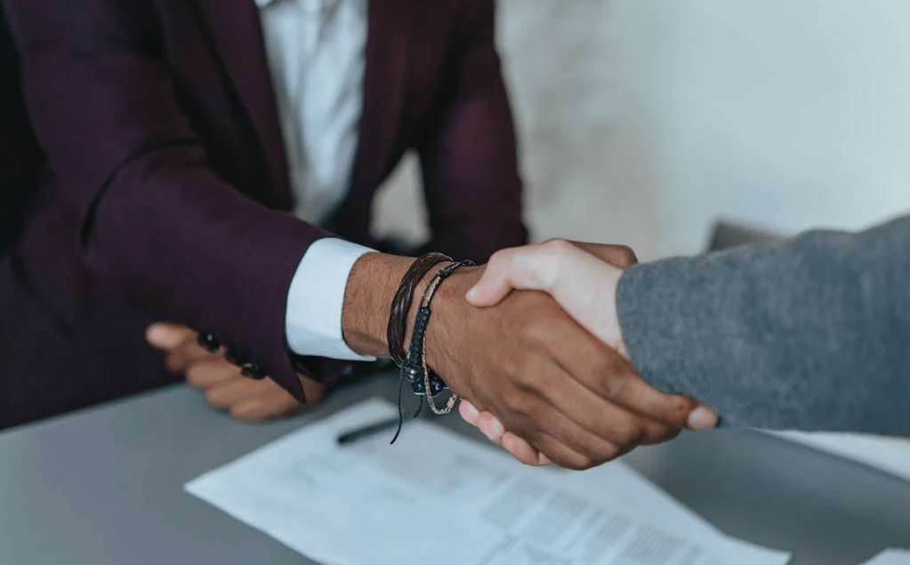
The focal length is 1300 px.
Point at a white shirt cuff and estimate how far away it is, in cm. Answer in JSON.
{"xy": [321, 299], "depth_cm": 83.6}
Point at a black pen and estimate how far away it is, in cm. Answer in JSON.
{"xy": [367, 431], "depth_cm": 89.5}
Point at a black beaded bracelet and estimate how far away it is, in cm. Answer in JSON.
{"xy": [419, 354], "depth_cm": 80.2}
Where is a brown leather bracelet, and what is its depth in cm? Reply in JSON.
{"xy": [406, 303], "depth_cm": 79.6}
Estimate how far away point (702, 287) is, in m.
0.711
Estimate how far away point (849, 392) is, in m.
0.678
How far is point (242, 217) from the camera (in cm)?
87.7
